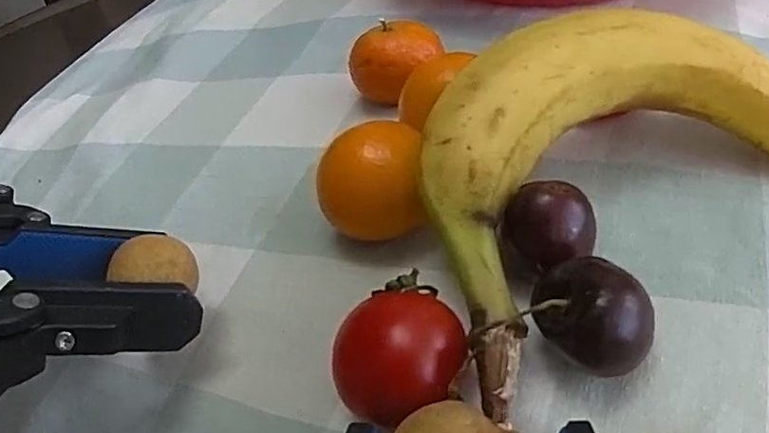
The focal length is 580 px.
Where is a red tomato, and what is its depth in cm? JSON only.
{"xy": [400, 356], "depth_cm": 12.3}
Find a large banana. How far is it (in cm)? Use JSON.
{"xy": [585, 78], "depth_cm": 14.7}
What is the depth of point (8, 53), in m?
2.26
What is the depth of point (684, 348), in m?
0.14
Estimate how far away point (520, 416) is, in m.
0.14
